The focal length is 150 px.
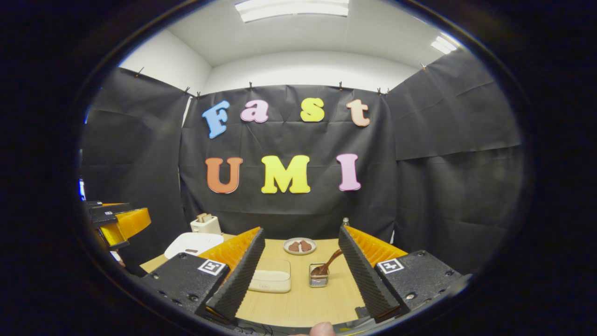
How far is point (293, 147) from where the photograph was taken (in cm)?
112.0

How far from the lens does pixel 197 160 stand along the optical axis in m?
0.96

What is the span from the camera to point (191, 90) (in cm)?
94.2

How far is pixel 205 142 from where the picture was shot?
3.299 ft

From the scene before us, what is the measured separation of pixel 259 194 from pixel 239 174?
0.741ft

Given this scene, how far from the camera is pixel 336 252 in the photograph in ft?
1.46

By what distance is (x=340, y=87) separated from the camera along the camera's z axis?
4.068ft

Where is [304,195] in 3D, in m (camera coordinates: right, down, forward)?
(0.034, 0.194, 1.053)

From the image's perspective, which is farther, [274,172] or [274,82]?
[274,82]

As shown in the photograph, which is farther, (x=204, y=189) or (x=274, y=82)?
(x=274, y=82)

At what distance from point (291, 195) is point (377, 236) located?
2.635ft

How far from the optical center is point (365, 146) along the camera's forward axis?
109.0 cm

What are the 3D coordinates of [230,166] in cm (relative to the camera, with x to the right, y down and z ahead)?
(-51.7, -4.0, 104.9)

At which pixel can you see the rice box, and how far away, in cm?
(270,276), 47.9 cm

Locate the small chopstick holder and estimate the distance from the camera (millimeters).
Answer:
[319, 279], 398 millimeters

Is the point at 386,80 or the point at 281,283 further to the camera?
the point at 386,80

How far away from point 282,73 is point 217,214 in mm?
1665

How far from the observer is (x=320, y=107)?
1182 millimetres

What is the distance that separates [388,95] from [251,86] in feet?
4.39

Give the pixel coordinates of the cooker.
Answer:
(193, 243)
